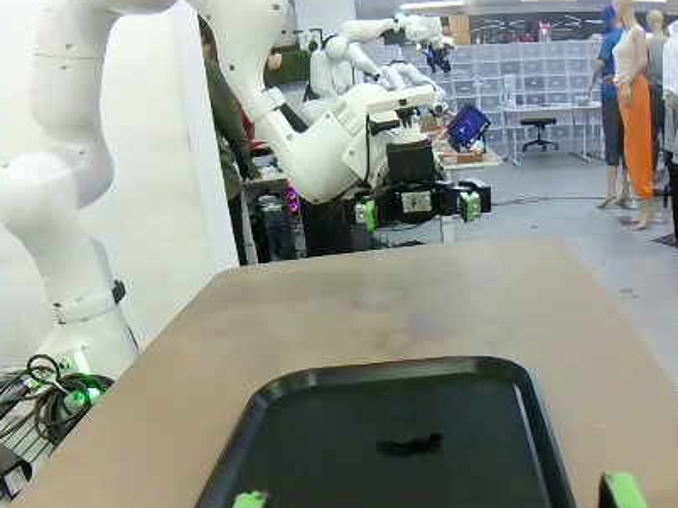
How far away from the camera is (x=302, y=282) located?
0.918m

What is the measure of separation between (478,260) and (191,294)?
4.156 ft

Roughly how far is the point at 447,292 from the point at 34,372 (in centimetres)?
61.8

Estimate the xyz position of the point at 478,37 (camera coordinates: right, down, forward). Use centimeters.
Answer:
(129.9, -209.7, 547.1)

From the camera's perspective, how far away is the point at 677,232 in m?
3.424

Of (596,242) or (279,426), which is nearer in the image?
(279,426)

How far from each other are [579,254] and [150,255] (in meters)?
2.652

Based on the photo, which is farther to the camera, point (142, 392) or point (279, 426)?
point (142, 392)

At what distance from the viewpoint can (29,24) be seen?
1.838m

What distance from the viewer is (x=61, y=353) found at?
86.1 centimetres

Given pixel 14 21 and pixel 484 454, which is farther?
pixel 14 21

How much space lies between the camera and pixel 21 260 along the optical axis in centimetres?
212.2

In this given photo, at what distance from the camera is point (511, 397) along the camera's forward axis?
51.4 cm

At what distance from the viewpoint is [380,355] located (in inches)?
25.19

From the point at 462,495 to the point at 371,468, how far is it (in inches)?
3.11

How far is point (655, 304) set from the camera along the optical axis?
267.8 centimetres

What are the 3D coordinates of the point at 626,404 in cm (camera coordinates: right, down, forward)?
(24.8, 12.8, 47.0)
